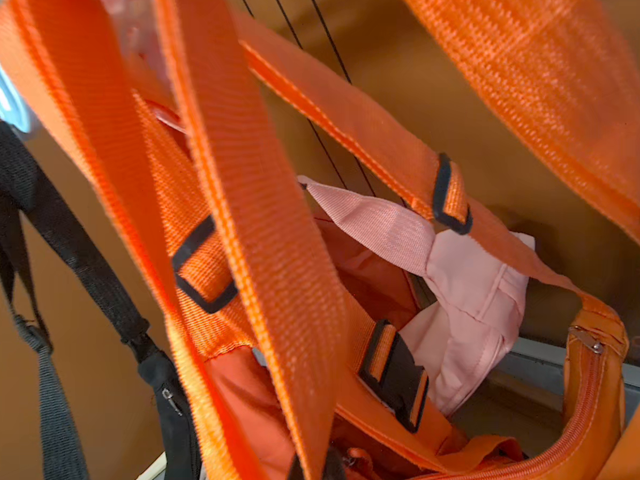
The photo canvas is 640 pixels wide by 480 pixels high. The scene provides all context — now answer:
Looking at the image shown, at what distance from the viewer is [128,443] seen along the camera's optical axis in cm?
62.8

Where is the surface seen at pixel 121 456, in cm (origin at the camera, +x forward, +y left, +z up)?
(62.0, 35.6, -36.3)

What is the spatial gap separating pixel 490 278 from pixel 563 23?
19.2cm

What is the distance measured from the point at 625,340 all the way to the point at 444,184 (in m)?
0.23

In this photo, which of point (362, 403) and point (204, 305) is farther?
point (362, 403)

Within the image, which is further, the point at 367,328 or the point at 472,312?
the point at 472,312

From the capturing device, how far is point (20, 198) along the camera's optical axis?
243 millimetres

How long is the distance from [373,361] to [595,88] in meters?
0.16

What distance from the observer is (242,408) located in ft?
0.73

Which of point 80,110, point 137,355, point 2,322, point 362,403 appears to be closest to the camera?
point 80,110

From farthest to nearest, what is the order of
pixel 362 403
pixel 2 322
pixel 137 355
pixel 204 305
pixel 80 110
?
pixel 2 322
pixel 137 355
pixel 362 403
pixel 204 305
pixel 80 110

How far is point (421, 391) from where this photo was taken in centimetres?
24.0

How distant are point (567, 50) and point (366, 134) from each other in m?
0.06

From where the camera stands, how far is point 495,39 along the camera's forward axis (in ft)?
0.33

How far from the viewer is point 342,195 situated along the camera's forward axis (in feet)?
0.76

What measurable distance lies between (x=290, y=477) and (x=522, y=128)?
11.5 cm

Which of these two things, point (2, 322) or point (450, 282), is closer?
point (450, 282)

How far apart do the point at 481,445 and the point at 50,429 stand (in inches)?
11.47

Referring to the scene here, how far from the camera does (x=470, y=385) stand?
0.923ft

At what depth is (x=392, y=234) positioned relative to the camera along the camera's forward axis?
25.0 centimetres

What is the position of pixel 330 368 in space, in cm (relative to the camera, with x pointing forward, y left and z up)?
(8.8, -0.3, -3.0)

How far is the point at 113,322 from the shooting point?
1.078ft

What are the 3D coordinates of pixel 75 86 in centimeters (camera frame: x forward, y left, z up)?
(9.4, 6.2, 3.6)
